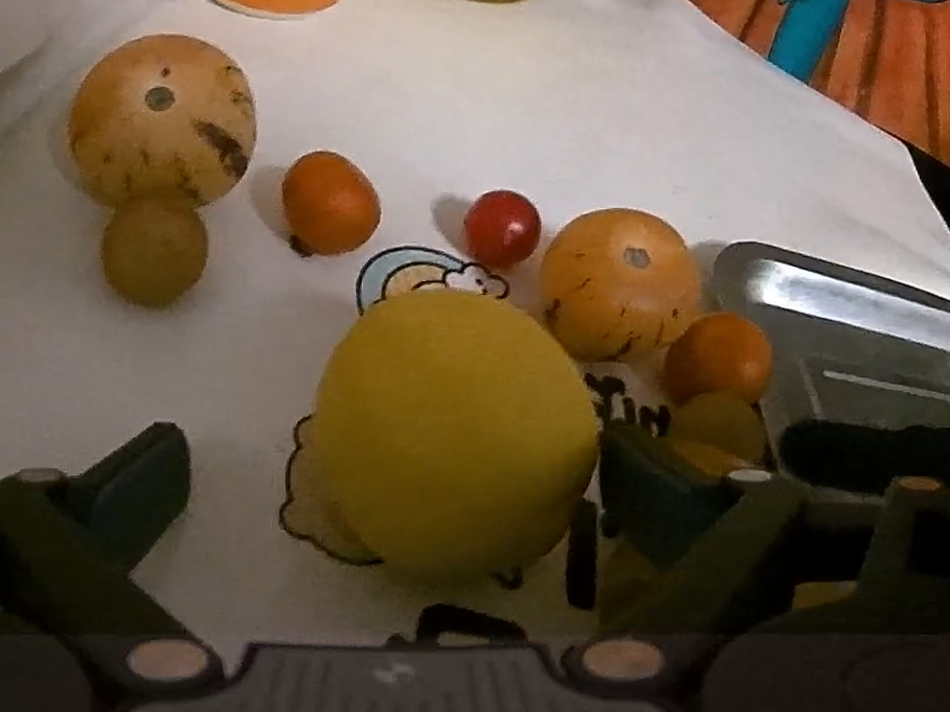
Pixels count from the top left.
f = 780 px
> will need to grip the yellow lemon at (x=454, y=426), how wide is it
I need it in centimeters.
5.2
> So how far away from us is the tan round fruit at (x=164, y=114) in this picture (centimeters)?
18.6
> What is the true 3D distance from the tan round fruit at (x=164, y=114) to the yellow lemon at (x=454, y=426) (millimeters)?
107
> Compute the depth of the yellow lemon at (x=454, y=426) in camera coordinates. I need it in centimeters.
13.4
